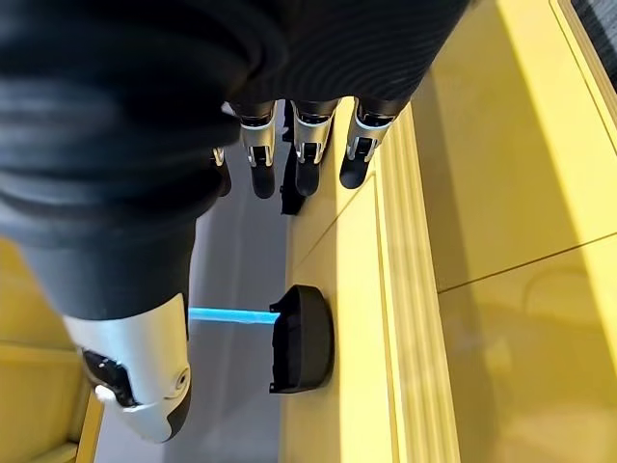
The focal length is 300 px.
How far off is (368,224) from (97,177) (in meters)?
0.246

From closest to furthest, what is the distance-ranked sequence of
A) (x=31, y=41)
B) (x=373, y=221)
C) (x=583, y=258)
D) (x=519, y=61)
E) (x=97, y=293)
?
(x=31, y=41) → (x=97, y=293) → (x=373, y=221) → (x=583, y=258) → (x=519, y=61)

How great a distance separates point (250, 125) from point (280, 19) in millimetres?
93

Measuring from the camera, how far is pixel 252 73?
0.063 metres

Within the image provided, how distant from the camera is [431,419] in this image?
0.666 ft

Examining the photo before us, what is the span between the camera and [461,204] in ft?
2.004

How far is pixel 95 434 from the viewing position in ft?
1.777

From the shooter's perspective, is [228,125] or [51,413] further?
[51,413]

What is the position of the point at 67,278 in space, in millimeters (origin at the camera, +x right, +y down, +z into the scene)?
(-42, 6, 57)

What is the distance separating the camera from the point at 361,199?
0.298 metres

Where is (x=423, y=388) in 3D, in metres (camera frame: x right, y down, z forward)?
(0.089, 0.097, 0.209)

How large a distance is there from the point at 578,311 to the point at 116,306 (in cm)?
52.9

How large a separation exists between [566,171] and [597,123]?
0.212 ft

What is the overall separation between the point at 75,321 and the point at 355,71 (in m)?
0.088

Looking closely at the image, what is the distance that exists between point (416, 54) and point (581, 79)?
1.682ft

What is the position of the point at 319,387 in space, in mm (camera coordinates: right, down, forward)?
(32, 176, 381)

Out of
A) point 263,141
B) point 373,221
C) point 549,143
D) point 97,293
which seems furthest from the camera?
point 549,143

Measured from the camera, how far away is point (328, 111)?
13.7cm

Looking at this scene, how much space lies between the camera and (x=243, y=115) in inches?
5.39

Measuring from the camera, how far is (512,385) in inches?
18.93

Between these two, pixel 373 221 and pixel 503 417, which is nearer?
pixel 373 221

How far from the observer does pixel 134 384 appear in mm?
76
